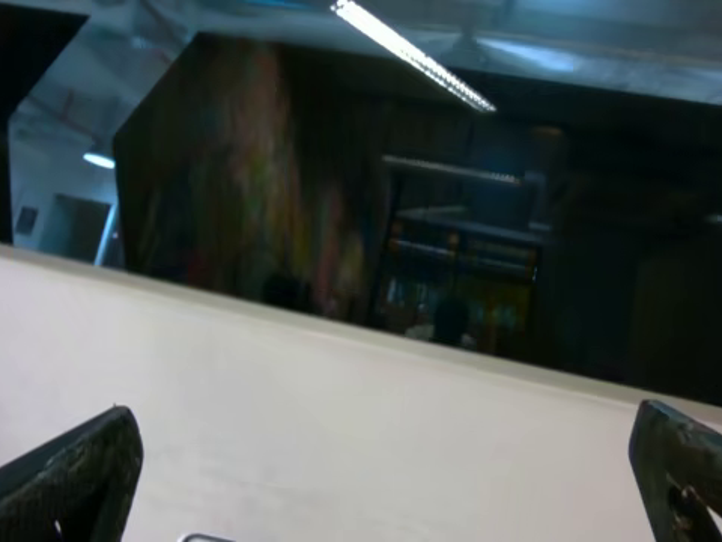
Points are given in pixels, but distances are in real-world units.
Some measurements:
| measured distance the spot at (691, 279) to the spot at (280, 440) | 58.8cm |
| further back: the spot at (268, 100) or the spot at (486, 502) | the spot at (268, 100) |
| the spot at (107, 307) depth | 73.3cm |
